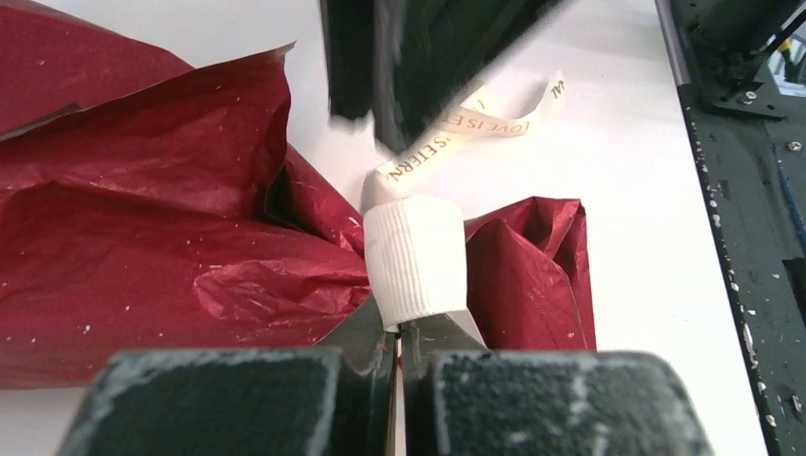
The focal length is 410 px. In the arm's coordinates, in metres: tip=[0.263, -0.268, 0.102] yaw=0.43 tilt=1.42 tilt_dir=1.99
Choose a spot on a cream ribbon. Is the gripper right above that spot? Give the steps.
Cream ribbon: pixel (415, 261)
Spot straight below the gripper: (393, 348)
Error right in the picture ≈ 0.001 m
Error up in the picture ≈ -0.022 m, after correcting for the viewing angle (in raw pixels, the point is above the landing spot)
Picture right, in the arm's axes = (cos(yaw), sin(yaw)) = (cos(0.43), sin(0.43)) = (0.909, 0.417)
Picture up, in the arm's axes = (-sin(yaw), cos(yaw)) = (-0.417, 0.909)
Move = error right × picture right + error up × picture up = 0.001 × (0.909, 0.417) + (-0.022) × (-0.417, 0.909) = (0.010, -0.020) m
Target = tip + move = (0.263, -0.268) + (0.010, -0.020) = (0.273, -0.288) m
Length of the move = √(0.010² + (-0.020)²) = 0.022 m
Lined up (within 0.02 m)? 0.022 ≥ 0.02, so no
